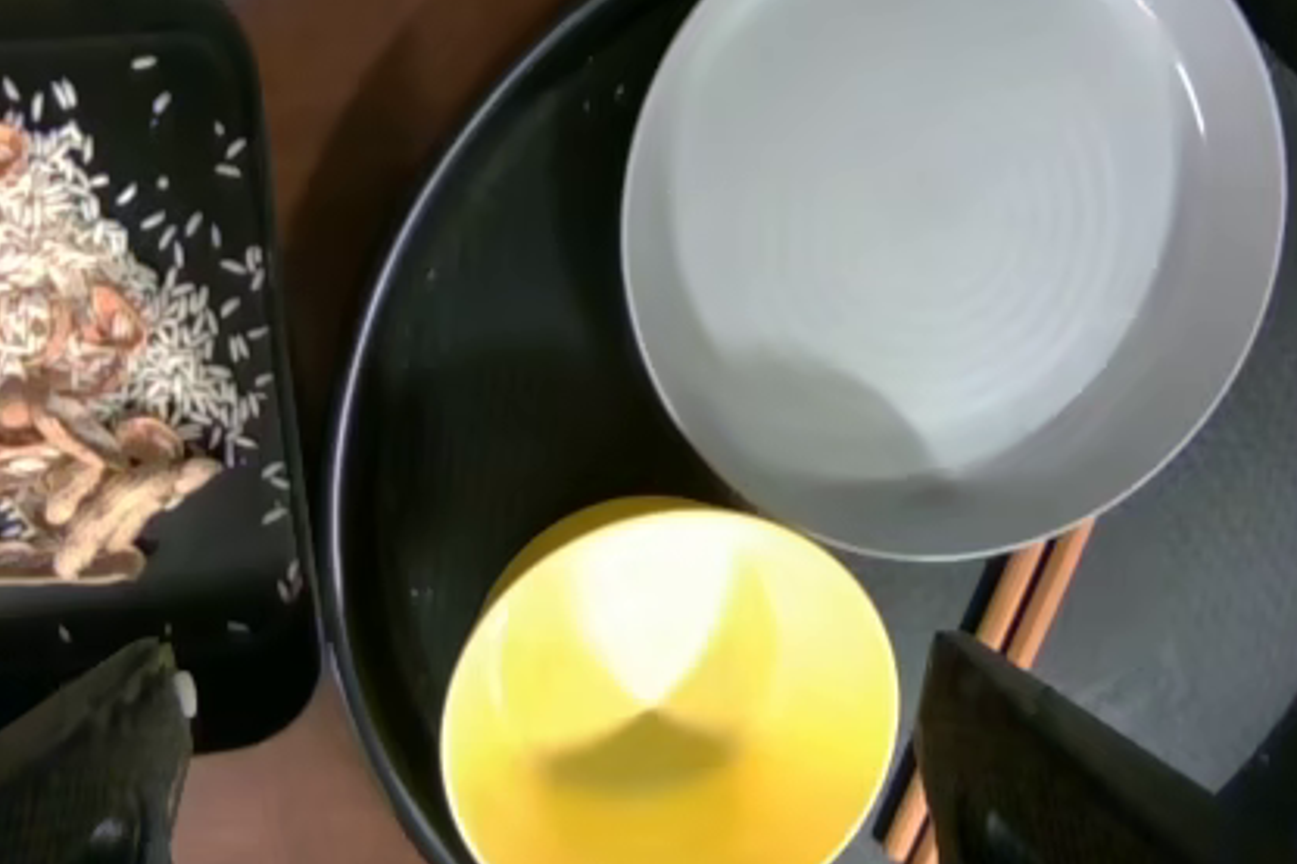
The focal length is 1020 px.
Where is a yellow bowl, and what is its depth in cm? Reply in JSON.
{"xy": [671, 694], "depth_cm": 30.7}
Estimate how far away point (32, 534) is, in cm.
27.5
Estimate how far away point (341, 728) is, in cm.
30.2
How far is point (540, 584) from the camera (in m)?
0.28
